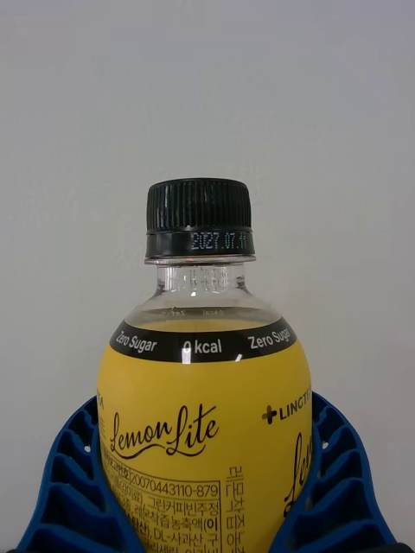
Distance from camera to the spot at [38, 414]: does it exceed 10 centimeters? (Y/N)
Y

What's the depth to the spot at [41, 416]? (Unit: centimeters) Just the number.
21.3

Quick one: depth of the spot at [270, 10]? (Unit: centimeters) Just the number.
20.5

